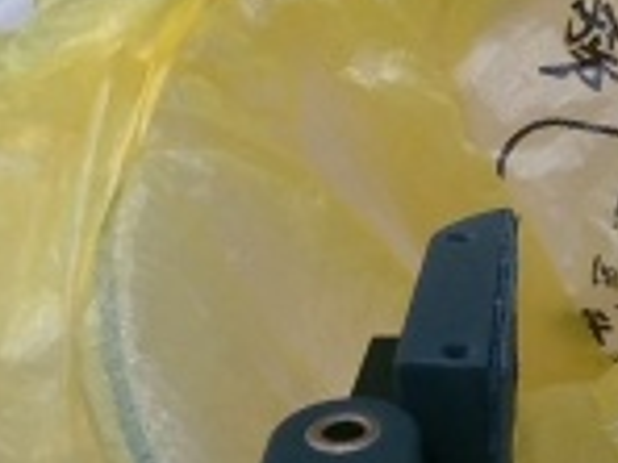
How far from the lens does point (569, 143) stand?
15.6cm

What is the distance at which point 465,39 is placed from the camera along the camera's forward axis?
160 mm

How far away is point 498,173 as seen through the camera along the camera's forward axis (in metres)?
0.161

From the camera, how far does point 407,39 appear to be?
15.7 cm

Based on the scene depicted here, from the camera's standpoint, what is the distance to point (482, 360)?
7.3 centimetres
